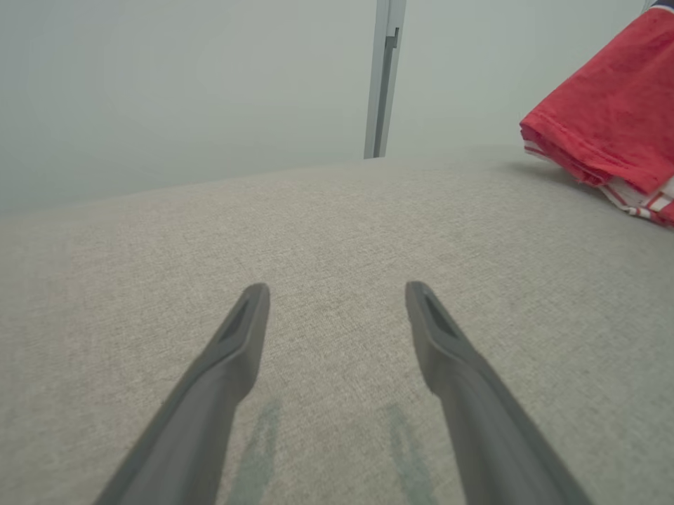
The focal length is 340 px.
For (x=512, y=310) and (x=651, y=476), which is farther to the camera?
(x=512, y=310)

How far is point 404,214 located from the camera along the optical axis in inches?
10.44

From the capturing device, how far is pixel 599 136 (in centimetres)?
33.8

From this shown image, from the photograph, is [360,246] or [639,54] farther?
[639,54]

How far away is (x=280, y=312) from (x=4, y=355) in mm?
116

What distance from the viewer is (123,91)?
0.509m

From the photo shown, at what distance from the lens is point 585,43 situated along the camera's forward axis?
3.075 ft

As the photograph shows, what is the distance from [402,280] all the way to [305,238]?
0.236 ft

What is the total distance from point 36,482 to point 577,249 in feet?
1.000

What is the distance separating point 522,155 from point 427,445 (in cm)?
44.4

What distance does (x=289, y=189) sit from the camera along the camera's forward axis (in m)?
0.309

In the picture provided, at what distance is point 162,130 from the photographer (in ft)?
1.834

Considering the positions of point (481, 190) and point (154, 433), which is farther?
point (481, 190)

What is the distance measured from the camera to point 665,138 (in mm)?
303

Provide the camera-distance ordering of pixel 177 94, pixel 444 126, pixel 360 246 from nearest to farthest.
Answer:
pixel 360 246 → pixel 177 94 → pixel 444 126

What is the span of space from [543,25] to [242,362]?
1114mm

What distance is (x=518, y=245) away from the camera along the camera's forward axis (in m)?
0.233

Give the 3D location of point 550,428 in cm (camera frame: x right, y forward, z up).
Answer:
(8.2, 12.5, -6.8)

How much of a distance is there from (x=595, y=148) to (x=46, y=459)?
44.7 centimetres

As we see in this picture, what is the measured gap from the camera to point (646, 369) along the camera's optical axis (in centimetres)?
15.3

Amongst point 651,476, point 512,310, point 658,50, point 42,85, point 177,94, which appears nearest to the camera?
point 651,476

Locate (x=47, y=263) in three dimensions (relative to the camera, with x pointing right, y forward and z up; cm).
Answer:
(-16.7, 19.7, -0.6)

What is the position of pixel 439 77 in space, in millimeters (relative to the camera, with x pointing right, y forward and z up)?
(231, 779, 392)
